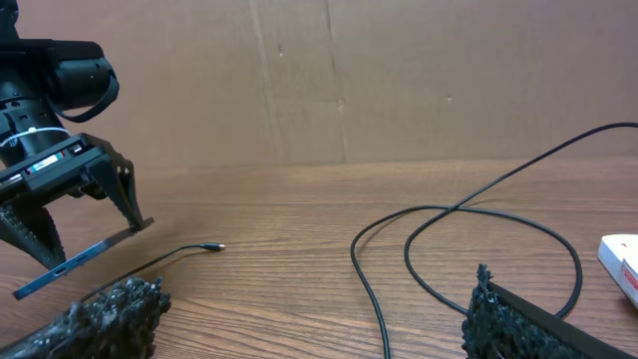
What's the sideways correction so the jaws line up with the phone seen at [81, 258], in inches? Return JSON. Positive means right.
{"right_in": -7.8}
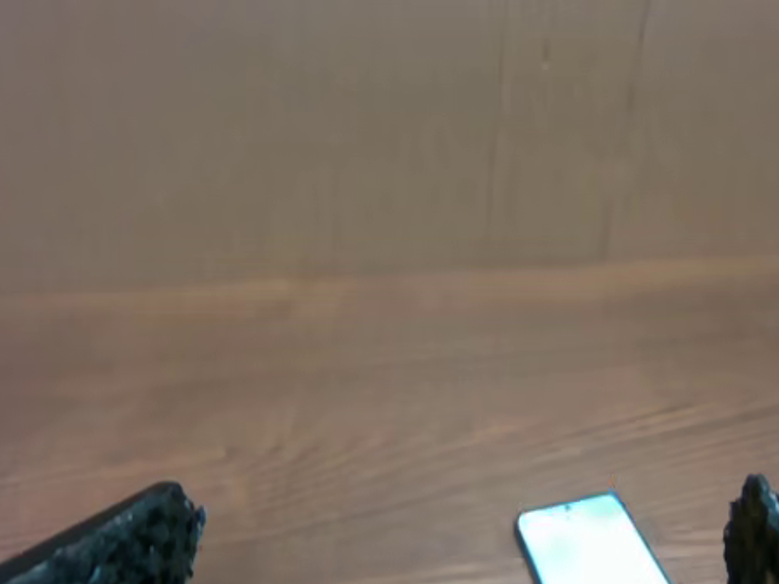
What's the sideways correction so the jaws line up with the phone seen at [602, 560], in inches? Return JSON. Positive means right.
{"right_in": 3.2}
